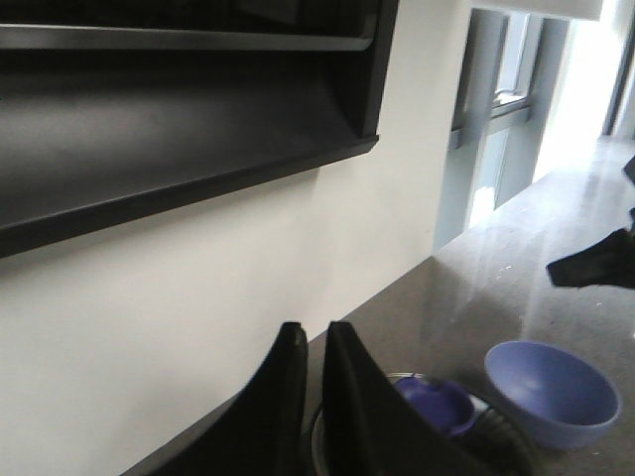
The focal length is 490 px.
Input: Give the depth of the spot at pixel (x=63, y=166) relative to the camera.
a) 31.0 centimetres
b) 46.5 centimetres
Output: a) 31.0 centimetres
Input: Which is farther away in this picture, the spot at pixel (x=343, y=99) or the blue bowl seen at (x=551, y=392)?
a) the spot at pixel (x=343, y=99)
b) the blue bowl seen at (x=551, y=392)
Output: b) the blue bowl seen at (x=551, y=392)
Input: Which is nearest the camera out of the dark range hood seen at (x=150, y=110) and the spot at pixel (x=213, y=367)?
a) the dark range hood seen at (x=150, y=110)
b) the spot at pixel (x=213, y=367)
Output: a) the dark range hood seen at (x=150, y=110)
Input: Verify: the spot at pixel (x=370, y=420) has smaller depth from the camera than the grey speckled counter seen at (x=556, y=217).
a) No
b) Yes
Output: b) Yes
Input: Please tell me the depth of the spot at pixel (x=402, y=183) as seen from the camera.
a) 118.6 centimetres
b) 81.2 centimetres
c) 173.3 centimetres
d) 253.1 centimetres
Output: b) 81.2 centimetres
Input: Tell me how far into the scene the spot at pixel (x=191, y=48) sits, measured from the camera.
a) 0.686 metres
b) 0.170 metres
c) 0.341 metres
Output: c) 0.341 metres
